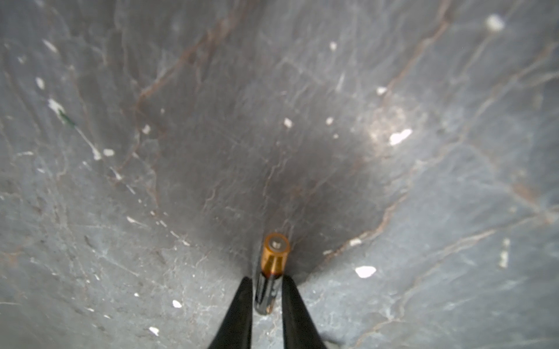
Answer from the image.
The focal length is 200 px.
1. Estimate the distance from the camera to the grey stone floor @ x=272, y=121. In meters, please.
0.059 m.
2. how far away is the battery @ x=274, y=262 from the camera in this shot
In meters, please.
0.085 m.
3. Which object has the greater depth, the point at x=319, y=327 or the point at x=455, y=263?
The point at x=319, y=327.
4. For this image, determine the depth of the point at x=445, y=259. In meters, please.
0.073 m.
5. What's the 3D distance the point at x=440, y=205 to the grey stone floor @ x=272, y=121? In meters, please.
0.060 m.
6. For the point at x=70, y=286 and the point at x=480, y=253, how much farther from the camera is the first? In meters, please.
0.067 m.
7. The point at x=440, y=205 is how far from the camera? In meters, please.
0.063 m.
